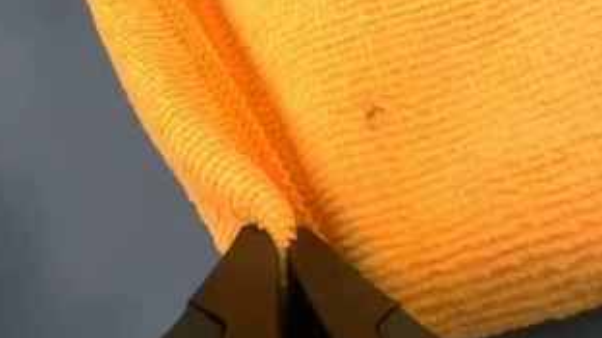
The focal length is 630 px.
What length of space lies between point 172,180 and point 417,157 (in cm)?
6.1

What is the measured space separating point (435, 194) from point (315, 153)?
0.92 inches

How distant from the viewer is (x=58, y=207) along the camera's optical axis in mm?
158

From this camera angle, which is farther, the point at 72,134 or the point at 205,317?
the point at 72,134

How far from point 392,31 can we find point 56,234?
98 mm

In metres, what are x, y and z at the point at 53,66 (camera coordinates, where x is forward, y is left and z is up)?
(0.175, 0.073, 0.030)

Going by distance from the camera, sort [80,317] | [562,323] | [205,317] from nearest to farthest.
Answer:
1. [205,317]
2. [562,323]
3. [80,317]

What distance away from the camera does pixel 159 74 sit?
0.13 meters

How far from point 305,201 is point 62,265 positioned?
73 mm

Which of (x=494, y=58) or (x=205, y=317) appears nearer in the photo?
(x=205, y=317)

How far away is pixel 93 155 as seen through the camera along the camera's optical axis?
6.22 inches

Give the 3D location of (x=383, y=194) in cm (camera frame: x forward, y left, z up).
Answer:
(11.1, -1.4, -0.4)

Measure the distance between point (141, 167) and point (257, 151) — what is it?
0.142 feet

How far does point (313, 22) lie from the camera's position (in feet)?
0.41

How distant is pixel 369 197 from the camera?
112 millimetres

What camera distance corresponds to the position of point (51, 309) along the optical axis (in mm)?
150

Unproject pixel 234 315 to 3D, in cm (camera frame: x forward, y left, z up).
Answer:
(7.1, 0.8, -1.7)

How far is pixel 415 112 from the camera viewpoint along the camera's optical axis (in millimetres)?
114

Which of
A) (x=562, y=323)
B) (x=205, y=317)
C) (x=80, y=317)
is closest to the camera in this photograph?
(x=205, y=317)

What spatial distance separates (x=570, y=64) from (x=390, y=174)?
0.109ft

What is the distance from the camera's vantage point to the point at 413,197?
108 mm

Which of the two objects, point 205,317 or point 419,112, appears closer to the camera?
point 205,317

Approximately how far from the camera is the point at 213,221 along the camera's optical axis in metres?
0.12
